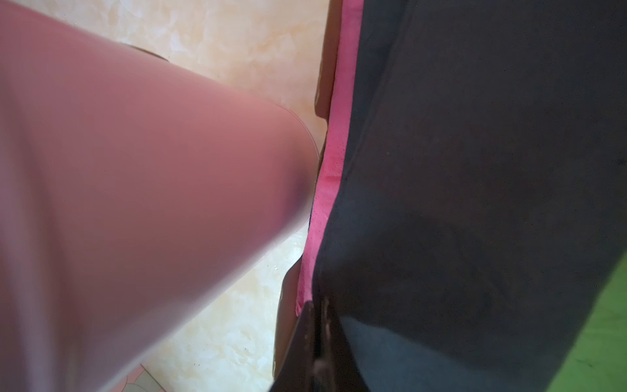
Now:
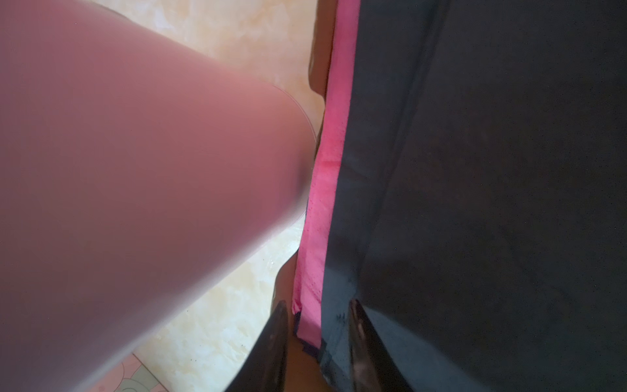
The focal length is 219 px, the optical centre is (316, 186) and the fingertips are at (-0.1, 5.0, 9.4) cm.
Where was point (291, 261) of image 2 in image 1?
[295, 266]
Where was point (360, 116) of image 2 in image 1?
[357, 136]
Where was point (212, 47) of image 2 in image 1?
[223, 69]
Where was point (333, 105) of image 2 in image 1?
[335, 127]
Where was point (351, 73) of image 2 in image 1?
[350, 100]
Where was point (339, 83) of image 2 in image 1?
[340, 109]
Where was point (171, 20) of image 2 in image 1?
[185, 44]
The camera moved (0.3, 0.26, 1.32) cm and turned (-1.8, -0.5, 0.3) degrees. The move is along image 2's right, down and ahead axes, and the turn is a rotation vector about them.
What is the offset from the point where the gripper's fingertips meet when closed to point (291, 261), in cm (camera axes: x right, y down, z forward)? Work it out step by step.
Match in image 1: (295, 266)
Lens distortion: small
Without the rotation = (295, 266) rotated by (1.8, 0.5, -0.3) degrees = (298, 258)
Disparity in x = 298 − 291 = 7 px, too small to triangulate
Estimated depth ≈ 12.2 cm
Right of the camera ≈ -1.4 cm
Down from the camera ≈ 3.9 cm
From the fingertips = (right, down, depth) − fingertips = (-1.4, 3.9, 12.2) − (-0.1, 5.0, 9.4) = (-1.3, -1.1, 2.8) cm
Would the fingertips close on that exact spot? no
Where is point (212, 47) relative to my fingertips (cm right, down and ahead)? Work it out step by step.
Match in image 1: (223, 69)
Lens distortion: small
Without the rotation = (223, 69) rotated by (1.8, 0.5, -0.3) degrees = (223, 61)
Disparity in y = 61 − 47 = 14 px
Pixels from centre = 61 − 186 = -125 px
Depth = (focal length × move down − pixels from centre × move ahead) ÷ disparity = (219 × 0.26 − (-125) × 1.32) ÷ 14 = (56.94 − (-165)) ÷ 14 = 221.94 ÷ 14 = 15.9 cm
Right of the camera ≈ -7.6 cm
Down from the camera ≈ -9.4 cm
From the fingertips = (right, down, depth) − fingertips = (-7.6, -9.4, 15.9) − (-0.1, 5.0, 9.4) = (-7.5, -14.4, 6.5) cm
Would the fingertips close on that exact spot? no
